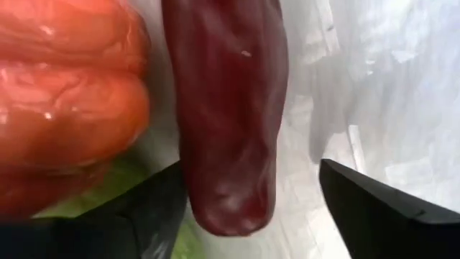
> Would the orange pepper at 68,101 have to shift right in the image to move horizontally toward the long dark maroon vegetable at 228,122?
Yes.
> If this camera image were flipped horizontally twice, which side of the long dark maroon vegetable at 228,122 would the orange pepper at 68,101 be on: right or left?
Left.
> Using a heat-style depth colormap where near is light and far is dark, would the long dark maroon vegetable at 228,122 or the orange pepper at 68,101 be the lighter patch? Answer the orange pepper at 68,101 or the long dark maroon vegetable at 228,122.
The orange pepper.
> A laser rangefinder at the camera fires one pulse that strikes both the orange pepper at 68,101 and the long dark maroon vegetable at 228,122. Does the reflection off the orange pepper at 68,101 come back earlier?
Yes.
